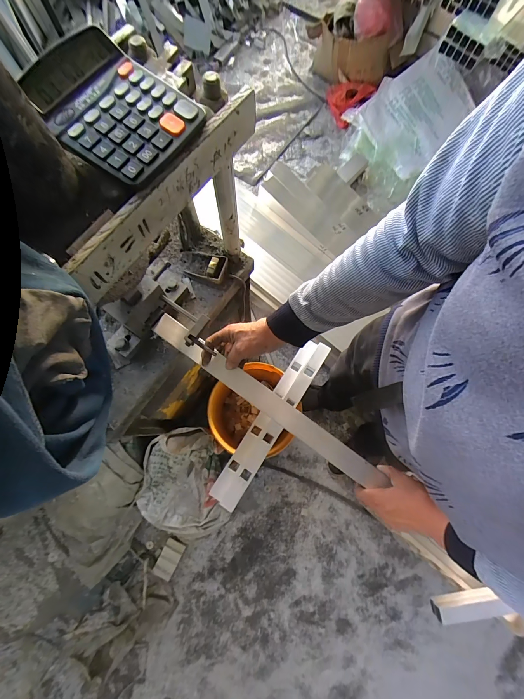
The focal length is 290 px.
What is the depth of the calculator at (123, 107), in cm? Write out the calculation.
Endpoints: (40, 55), (173, 159)
Real size ≈ 16.4 cm
Size in the image = √((173 − 40)² + (159 − 55)²) = 169 px
Distance from the camera = focal length × real size / size in the image = 290 × 16.4 / 169 = 28.1 cm
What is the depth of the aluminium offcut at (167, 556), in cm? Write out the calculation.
Endpoints: (178, 540), (159, 578)
Real size ≈ 15.7 cm
Size in the image = √((178 − 159)² + (578 − 540)²) = 42 px
Distance from the camera = focal length × real size / size in the image = 290 × 15.7 / 42 = 108.4 cm
